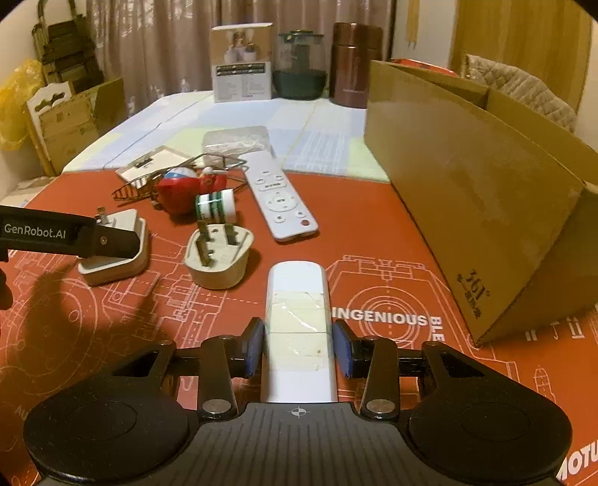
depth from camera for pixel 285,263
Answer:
18.2 centimeters
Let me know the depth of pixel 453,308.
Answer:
18.4 centimeters
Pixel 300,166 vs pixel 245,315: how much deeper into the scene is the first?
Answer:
14.1 centimeters
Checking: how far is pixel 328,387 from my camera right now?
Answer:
11.1 centimeters
